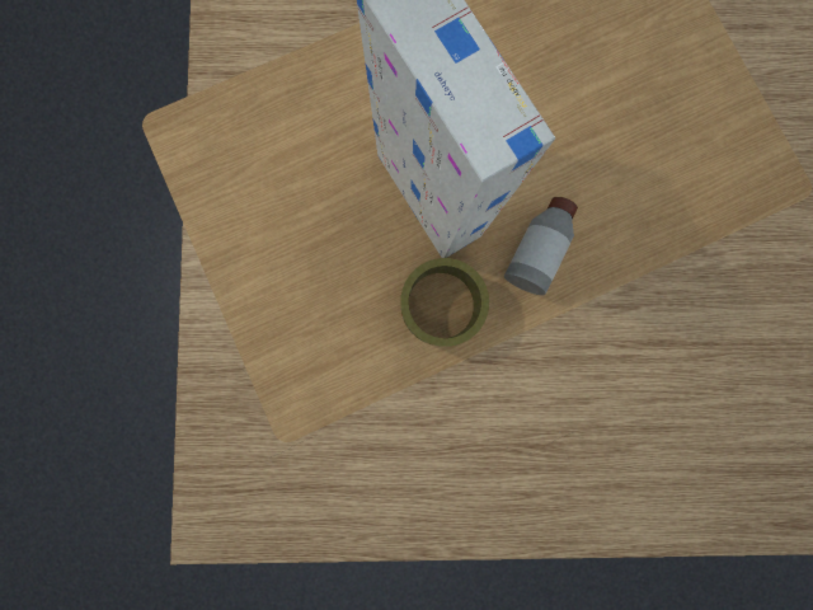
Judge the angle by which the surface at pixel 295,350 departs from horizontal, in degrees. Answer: 0 degrees
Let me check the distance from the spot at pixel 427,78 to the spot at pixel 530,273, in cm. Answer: 23.9cm
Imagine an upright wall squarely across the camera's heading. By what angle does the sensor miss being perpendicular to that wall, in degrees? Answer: 5 degrees
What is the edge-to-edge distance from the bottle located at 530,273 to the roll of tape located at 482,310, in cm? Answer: 3.0cm
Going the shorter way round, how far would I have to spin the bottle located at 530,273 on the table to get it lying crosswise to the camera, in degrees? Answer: 63 degrees
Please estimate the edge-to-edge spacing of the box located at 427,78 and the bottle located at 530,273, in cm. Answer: 4.1cm
